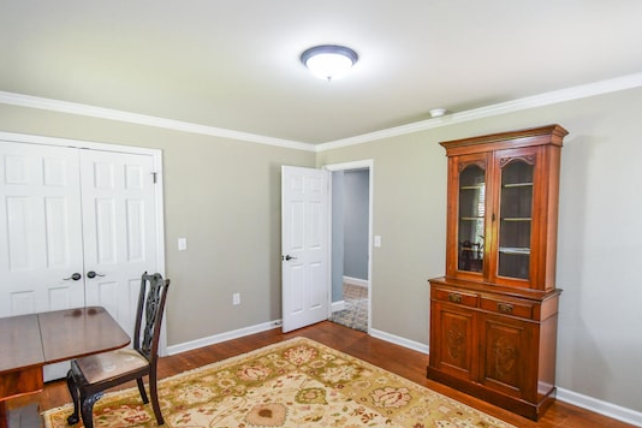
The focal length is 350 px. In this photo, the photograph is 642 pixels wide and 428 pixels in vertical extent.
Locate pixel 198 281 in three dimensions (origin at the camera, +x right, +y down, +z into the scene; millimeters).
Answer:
(-1326, 744, 3862)

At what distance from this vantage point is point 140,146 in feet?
11.4

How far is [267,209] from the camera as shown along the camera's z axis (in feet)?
14.4

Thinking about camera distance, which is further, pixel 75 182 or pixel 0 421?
pixel 75 182

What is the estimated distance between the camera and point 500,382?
2606 millimetres

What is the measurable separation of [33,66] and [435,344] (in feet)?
11.9

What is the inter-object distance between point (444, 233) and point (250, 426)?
236 cm

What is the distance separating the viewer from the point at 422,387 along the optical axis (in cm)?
287

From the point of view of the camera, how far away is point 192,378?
310cm

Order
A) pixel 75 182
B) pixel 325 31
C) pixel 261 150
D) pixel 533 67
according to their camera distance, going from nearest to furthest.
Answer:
pixel 325 31, pixel 533 67, pixel 75 182, pixel 261 150

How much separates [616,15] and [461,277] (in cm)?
201

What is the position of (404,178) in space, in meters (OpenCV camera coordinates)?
(0.91, -0.38, 3.80)

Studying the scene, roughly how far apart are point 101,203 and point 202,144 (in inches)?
44.7

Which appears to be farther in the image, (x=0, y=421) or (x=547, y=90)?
(x=547, y=90)

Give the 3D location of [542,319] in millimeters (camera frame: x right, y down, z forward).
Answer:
(1594, 756, 2448)

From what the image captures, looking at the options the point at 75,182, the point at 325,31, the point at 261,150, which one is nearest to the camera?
the point at 325,31

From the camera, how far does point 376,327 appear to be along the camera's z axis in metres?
4.11

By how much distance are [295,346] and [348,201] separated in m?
3.89

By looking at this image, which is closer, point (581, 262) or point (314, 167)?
point (581, 262)

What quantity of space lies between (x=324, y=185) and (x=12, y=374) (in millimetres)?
3534

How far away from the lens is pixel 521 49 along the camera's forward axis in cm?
200

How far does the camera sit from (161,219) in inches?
141

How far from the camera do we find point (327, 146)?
472 centimetres
